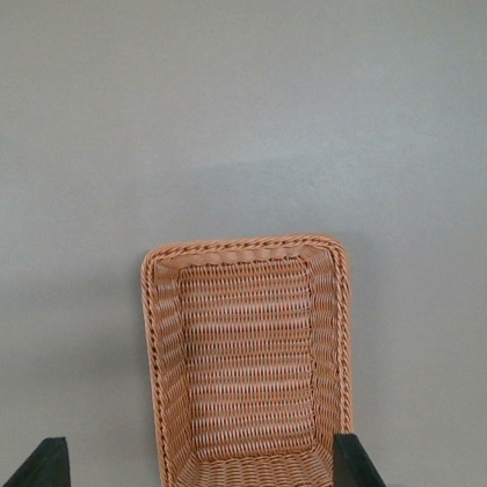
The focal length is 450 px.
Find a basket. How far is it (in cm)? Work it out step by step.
Position in the image: (153, 371)
Edges: (151, 378), (349, 365)
Apparent size = √((349 - 151)² + (378 - 365)²) = 198 px
True size ≈ 24.3 cm
Distance from the camera = focal length · true size / apparent size = 450 · 24.3 / 198 = 55.2 cm
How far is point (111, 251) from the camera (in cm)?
58.9
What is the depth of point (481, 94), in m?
0.549
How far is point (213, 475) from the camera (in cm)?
61.0
